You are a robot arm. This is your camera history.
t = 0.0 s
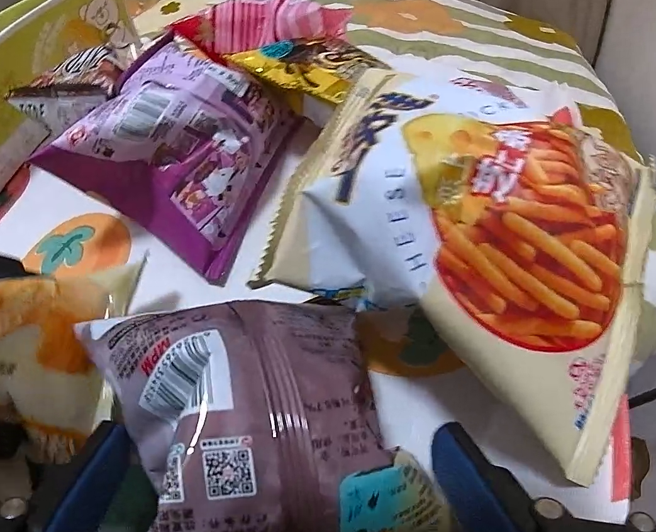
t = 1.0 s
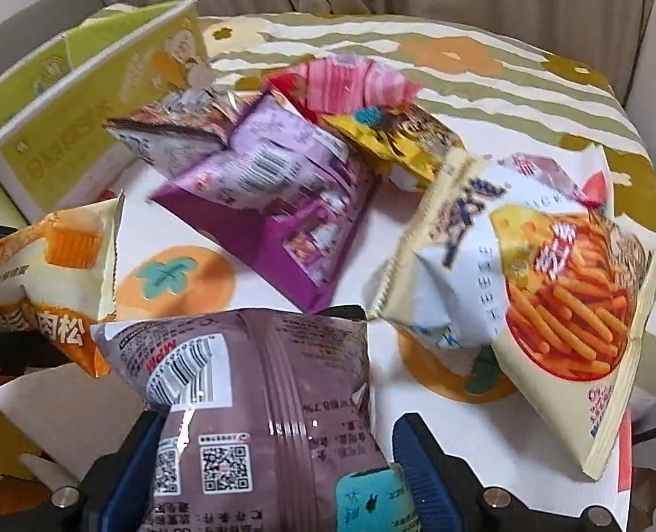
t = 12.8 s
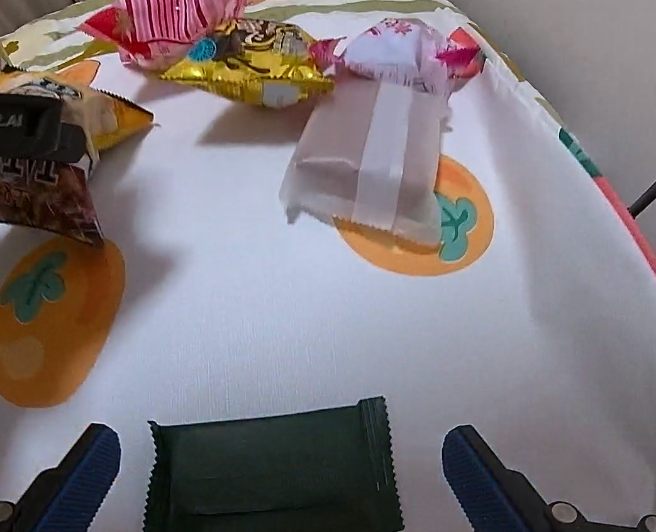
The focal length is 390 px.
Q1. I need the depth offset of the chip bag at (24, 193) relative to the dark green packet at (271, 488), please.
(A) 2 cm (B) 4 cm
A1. A

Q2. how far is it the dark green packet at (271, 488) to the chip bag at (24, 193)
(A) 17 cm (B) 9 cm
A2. A

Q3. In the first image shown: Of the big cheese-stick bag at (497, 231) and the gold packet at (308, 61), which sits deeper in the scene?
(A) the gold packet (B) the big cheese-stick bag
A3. A

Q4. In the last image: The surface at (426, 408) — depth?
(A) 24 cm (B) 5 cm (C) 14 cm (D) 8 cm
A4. C

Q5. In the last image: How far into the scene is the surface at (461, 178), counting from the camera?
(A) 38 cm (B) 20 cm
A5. B

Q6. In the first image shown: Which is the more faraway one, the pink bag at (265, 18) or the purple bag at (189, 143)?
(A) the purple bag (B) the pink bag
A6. B

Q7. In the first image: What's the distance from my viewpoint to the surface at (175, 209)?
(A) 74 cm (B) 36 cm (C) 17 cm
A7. C

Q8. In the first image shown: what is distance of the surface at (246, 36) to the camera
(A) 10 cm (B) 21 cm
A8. B

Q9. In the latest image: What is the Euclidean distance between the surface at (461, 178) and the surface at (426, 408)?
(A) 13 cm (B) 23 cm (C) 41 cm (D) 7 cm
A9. A

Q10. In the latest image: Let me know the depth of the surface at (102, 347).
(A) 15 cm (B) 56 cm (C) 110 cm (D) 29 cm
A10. A

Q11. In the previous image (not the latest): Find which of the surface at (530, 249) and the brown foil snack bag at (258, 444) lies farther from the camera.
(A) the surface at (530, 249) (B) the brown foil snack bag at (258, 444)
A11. A

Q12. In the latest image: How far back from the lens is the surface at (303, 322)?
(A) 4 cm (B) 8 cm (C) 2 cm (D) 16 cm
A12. D

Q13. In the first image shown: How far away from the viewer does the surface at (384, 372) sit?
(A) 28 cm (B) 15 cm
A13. B

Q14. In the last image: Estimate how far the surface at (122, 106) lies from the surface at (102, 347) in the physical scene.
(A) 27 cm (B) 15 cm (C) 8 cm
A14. B

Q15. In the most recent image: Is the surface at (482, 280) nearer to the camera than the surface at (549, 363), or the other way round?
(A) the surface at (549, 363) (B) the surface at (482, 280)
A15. A

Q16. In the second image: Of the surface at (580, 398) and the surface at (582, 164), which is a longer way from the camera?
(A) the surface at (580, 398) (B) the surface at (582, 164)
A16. B

